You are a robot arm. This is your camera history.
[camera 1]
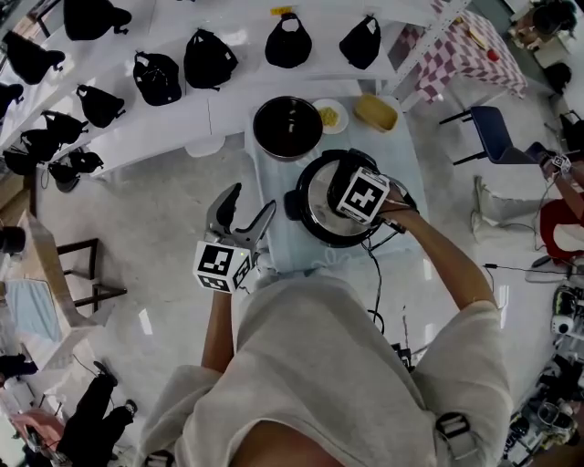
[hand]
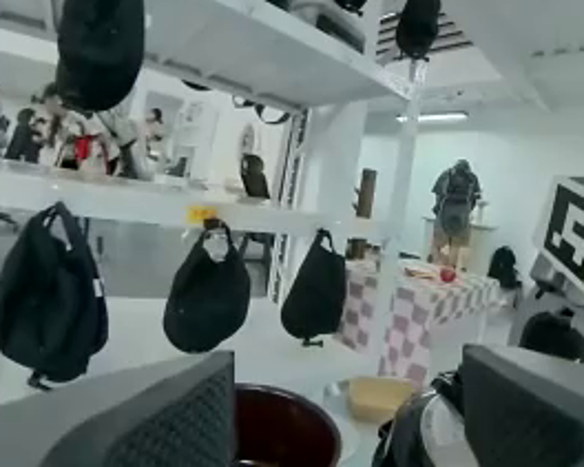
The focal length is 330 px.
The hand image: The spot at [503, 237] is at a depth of 12.3 ft.
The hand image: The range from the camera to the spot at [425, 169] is 14.9 ft.
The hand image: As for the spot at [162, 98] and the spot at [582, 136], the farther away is the spot at [162, 98].
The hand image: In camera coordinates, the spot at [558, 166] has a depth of 10.7 ft.
